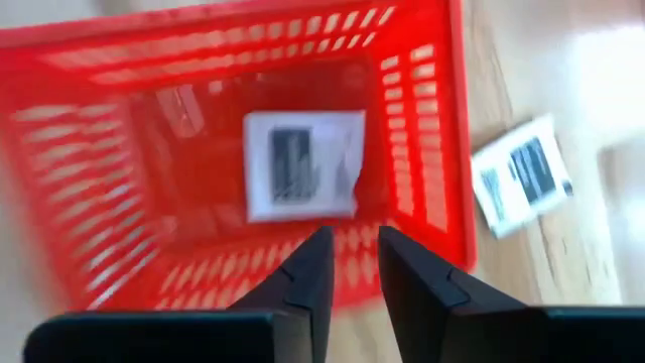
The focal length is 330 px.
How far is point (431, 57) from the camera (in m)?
0.13
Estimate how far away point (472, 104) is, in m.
0.18
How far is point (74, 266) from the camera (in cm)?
11.9
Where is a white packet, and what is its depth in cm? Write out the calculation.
Pixel: (303, 145)
Endpoints: (245, 167), (361, 165)
Apparent size = sqrt((361 - 245)^2 + (167 - 165)^2) = 116 px
Actual size ≈ 6.0 cm
Distance = focal length * actual size / apparent size = 330 * 6.0 / 116 = 17.1 cm
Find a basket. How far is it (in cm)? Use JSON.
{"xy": [151, 245], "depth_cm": 16.8}
